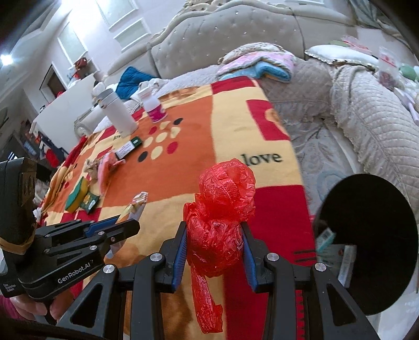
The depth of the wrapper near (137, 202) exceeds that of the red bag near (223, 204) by 65 mm.
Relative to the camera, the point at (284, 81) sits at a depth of 735 mm.
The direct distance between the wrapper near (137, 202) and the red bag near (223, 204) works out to 112 mm.
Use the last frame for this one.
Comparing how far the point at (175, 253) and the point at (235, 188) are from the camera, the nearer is the point at (175, 253).
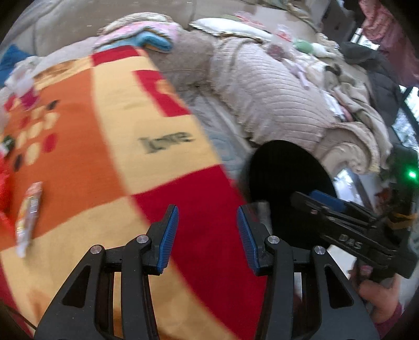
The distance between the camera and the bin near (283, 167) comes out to 291 mm.
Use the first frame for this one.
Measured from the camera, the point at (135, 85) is 1377 mm away.
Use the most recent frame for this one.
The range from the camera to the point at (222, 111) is 1002 mm.
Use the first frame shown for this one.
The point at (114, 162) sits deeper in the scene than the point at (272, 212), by 157 mm.
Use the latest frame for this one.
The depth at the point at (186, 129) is 196 mm.
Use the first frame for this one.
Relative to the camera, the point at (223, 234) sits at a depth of 97 mm.
